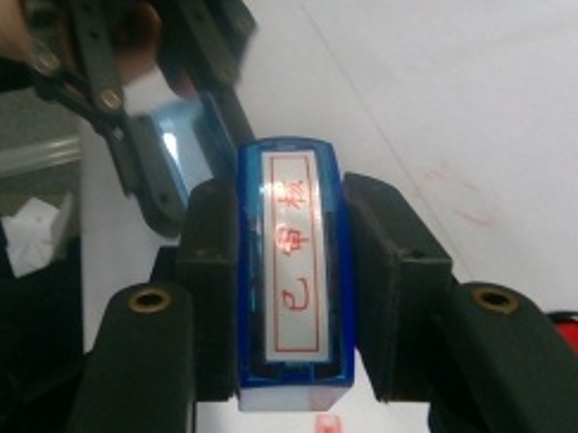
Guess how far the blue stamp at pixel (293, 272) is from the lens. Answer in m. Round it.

0.09m

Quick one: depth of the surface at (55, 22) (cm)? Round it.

16cm

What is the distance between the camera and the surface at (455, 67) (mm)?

384mm

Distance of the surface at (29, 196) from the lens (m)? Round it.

1.28m

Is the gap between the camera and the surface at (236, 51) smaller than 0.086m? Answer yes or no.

no

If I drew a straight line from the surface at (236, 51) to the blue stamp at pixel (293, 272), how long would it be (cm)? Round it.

14cm

